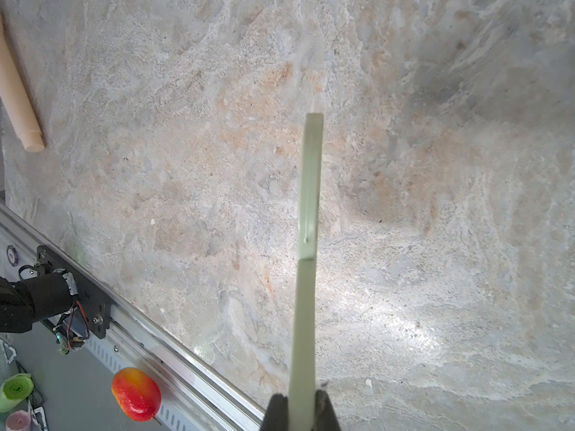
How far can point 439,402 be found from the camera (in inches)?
9.43

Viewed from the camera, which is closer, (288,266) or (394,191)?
(394,191)

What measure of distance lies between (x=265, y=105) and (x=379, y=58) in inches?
4.21

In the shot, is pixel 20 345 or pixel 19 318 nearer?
pixel 19 318

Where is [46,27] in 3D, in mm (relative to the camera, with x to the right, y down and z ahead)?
(-341, -250, 462)

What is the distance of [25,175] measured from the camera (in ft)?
1.824

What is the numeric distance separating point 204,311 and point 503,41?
0.359m

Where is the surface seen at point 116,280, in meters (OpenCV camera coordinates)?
(-0.251, 0.091, 0.453)

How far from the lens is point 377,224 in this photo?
25.2cm

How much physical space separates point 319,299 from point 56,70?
0.488 m

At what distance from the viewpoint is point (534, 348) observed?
0.672 ft

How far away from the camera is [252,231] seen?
1.044 feet

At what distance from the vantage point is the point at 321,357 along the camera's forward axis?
291 millimetres

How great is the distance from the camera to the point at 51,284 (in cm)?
47.2

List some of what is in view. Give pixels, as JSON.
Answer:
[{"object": "brush", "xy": [308, 206]}]

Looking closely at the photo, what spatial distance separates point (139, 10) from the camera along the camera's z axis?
1.194 feet

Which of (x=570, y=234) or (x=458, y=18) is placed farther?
(x=458, y=18)

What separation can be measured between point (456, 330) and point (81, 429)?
0.690m
